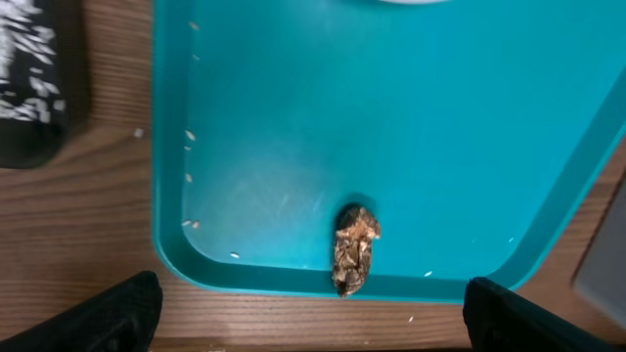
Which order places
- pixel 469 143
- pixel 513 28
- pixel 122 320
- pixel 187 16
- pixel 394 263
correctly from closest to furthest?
pixel 122 320
pixel 187 16
pixel 513 28
pixel 469 143
pixel 394 263

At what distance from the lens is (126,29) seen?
16.5 centimetres

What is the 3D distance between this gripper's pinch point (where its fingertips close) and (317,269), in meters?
0.161

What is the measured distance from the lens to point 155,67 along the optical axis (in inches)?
6.36

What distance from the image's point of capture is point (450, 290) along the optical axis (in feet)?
0.887

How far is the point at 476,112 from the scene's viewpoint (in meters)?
0.210

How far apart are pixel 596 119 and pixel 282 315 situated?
283mm

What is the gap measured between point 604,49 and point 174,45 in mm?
262

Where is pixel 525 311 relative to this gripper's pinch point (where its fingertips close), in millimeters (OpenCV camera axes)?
(48, -3, -25)

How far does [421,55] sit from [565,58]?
0.099 metres

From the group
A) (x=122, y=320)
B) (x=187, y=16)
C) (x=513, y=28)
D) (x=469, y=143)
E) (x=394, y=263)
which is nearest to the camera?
(x=122, y=320)

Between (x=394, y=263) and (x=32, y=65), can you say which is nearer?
(x=32, y=65)

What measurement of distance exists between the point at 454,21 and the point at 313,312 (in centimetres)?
24.3

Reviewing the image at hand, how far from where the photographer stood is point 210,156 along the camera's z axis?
0.199 m

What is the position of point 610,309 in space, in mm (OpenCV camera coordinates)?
(258, 116, 275)

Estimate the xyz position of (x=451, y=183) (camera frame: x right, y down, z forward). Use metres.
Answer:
(0.100, 0.005, 0.232)

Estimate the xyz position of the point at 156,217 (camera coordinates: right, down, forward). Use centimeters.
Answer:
(-9.8, 2.5, 19.6)

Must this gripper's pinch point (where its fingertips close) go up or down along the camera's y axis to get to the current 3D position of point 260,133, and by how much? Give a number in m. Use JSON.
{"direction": "up", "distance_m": 0.061}

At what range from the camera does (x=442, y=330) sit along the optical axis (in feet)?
1.020

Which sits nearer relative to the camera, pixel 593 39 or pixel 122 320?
pixel 122 320

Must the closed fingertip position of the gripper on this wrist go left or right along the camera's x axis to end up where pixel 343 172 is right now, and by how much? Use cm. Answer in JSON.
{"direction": "right", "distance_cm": 2.1}

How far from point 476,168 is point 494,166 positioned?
0.045 feet

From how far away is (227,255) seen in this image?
0.234m

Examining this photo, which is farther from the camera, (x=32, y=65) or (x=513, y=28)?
(x=513, y=28)

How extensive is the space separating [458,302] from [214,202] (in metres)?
0.217

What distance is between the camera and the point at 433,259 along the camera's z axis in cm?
26.3

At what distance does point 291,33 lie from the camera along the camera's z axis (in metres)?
0.174
